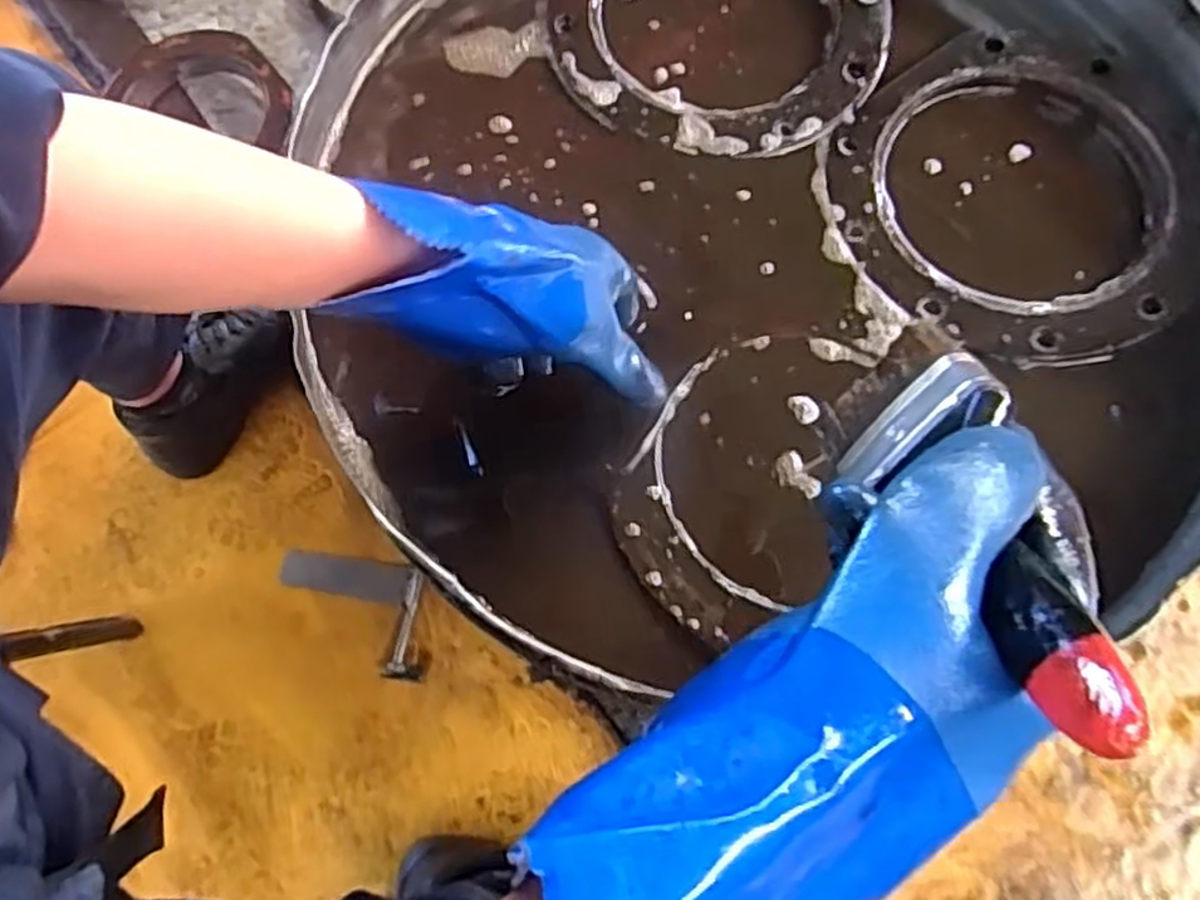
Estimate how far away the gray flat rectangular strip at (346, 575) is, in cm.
83.0
